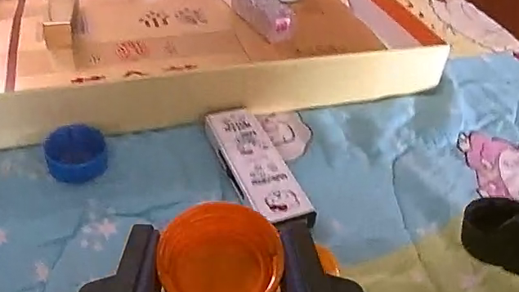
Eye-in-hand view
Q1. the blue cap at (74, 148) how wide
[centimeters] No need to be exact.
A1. 3 cm

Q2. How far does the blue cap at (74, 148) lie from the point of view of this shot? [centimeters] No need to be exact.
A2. 23 cm

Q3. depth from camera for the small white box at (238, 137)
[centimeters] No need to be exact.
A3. 24 cm

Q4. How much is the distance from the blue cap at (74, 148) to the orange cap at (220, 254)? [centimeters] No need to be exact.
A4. 13 cm

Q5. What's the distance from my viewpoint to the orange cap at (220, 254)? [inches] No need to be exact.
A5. 5 in

